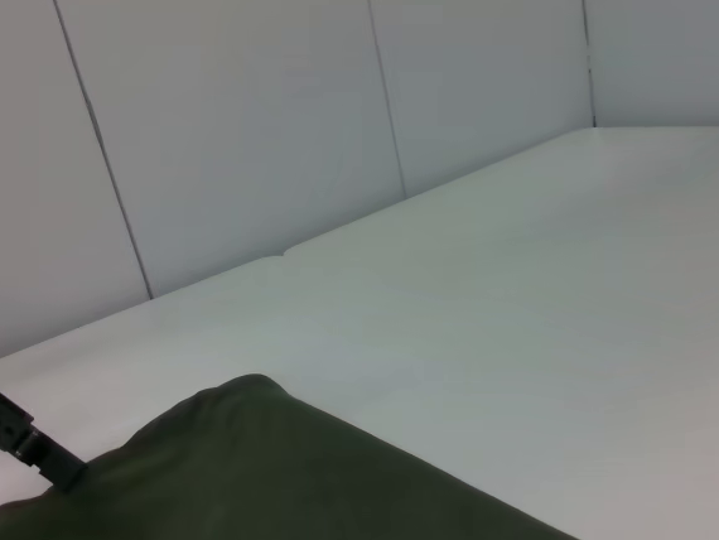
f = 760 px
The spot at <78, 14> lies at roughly 80.8 centimetres from the camera.
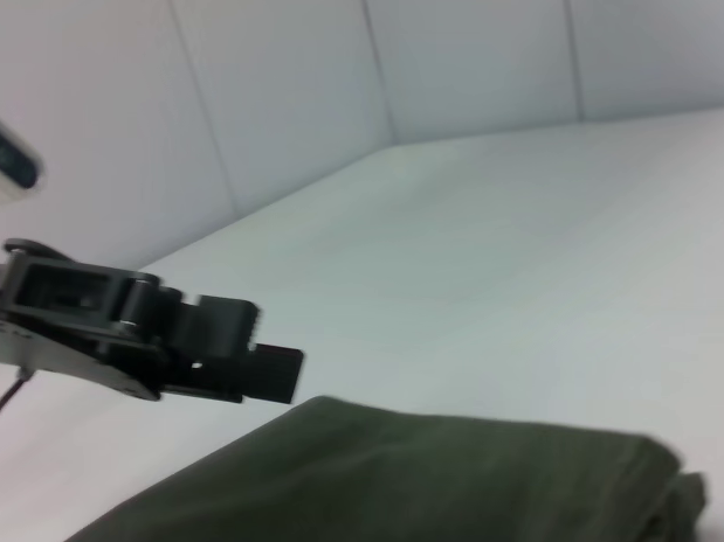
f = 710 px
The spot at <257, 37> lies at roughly 114.3 centimetres from the camera.
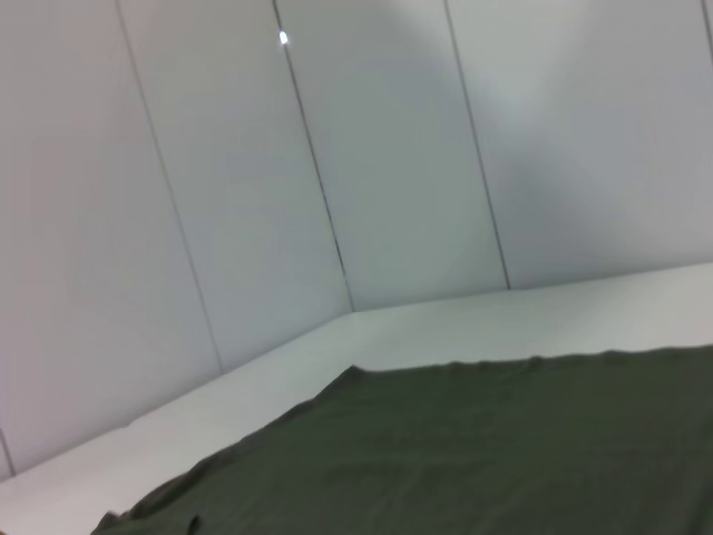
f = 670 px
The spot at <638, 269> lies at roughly 112.8 centimetres from the camera.
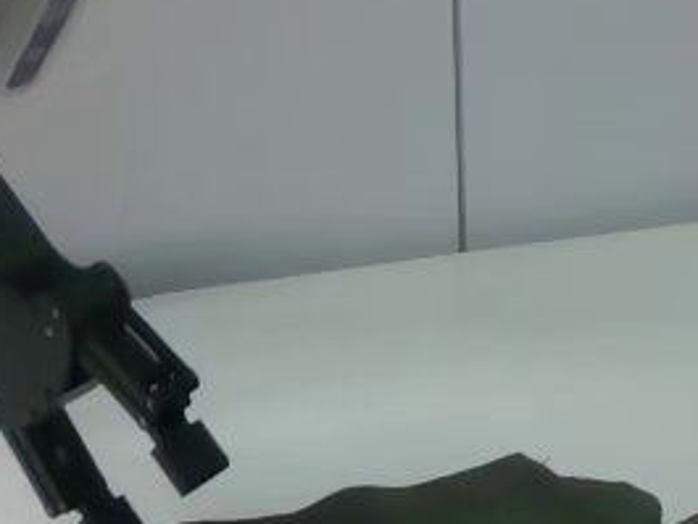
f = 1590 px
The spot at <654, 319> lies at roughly 78.1 centimetres from the camera.
